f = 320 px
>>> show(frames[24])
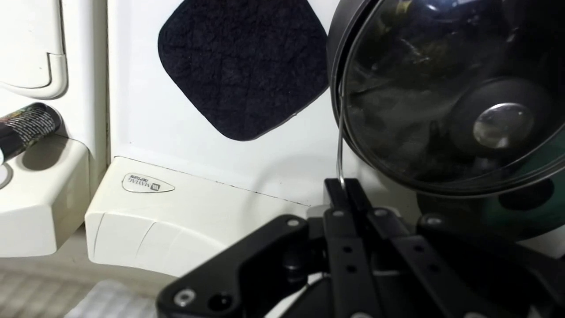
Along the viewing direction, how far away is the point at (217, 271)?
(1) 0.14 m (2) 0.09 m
(2) 0.09 m
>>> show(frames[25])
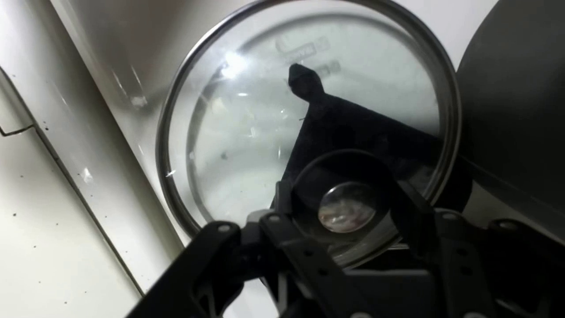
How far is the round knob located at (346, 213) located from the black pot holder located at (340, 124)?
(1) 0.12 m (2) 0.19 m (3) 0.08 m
(3) 0.08 m
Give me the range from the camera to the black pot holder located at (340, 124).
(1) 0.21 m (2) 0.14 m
(1) 0.21 m
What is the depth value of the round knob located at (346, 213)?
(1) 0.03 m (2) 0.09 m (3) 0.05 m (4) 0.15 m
(4) 0.15 m
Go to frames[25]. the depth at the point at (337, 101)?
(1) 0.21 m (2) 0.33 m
(1) 0.21 m
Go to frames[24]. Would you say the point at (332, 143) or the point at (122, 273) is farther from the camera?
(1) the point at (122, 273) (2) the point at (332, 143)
(1) the point at (122, 273)
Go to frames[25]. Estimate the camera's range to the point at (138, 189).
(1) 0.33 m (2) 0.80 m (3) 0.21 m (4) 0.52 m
(3) 0.21 m
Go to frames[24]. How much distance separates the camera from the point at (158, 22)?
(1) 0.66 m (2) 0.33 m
(2) 0.33 m
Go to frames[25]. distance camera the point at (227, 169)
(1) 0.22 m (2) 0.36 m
(1) 0.22 m
